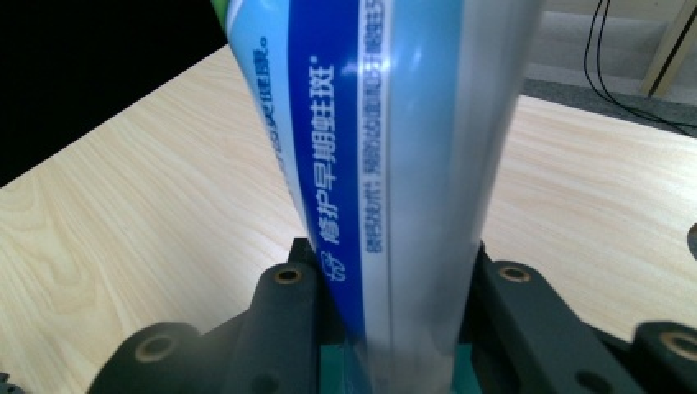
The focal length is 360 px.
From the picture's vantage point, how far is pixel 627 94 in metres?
1.163

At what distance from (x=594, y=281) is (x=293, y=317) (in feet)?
0.668

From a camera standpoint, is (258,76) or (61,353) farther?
(61,353)

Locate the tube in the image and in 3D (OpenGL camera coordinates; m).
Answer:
(387, 164), at (0.006, 0.005, -0.054)

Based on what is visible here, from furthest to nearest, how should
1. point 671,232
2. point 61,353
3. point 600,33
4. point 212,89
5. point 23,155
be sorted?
point 600,33 > point 23,155 > point 212,89 > point 61,353 > point 671,232

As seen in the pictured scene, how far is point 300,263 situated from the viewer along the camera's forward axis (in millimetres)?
78

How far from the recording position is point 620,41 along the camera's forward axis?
1.135 metres

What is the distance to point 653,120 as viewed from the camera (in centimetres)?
107.3

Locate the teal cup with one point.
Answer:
[332,365]

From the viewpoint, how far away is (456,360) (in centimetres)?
7.9

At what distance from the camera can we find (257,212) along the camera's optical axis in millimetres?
284

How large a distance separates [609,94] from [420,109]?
56.77 inches

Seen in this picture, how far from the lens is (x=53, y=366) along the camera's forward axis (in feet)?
0.760

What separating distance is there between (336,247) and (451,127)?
1.16 inches

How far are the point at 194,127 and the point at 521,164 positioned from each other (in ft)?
1.045

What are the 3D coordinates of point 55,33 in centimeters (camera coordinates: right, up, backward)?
(-41.7, 23.2, -50.6)

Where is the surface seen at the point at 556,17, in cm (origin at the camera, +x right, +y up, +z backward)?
(71.0, 61.1, -120.7)

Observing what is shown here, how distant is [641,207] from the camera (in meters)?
0.220

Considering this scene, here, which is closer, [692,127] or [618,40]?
[692,127]
